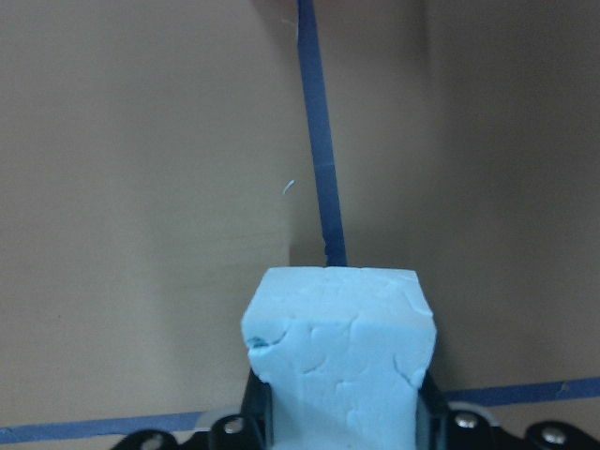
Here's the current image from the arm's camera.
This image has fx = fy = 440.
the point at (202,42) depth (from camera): 7.9 inches
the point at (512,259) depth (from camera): 8.3 inches
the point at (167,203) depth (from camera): 8.6 inches
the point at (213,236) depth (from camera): 8.7 inches
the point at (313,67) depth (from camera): 7.8 inches
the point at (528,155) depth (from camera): 7.8 inches
